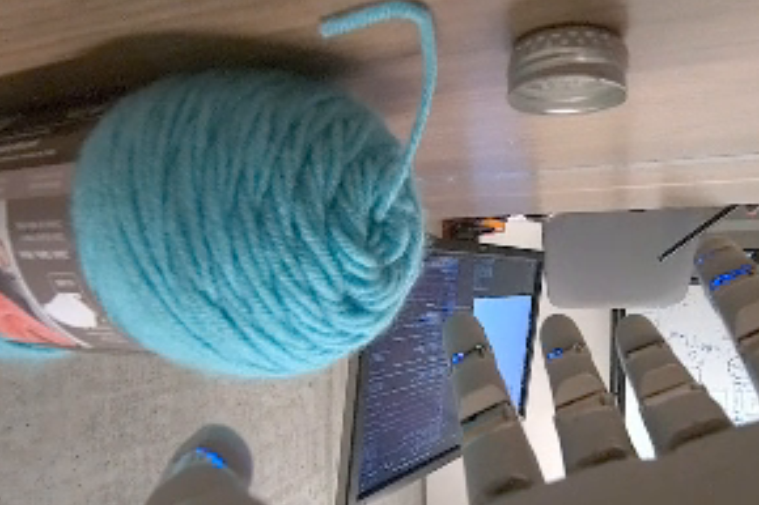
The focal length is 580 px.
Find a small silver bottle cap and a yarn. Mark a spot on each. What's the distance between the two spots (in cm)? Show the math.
Small silver bottle cap: pixel (571, 69), depth ≈ 16.7 cm
Yarn: pixel (244, 223), depth ≈ 16.7 cm
Offset in the image plane ≈ 10.3 cm
Depth offset = 16.7 − 16.7 = 0.0 cm
Straight-line distance = √(offset in the image plane² + depth offset²) = √(10.3² + 0.0²) = 10.3 cm
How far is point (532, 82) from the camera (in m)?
0.173
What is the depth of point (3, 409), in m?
1.027
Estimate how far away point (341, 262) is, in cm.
18.0
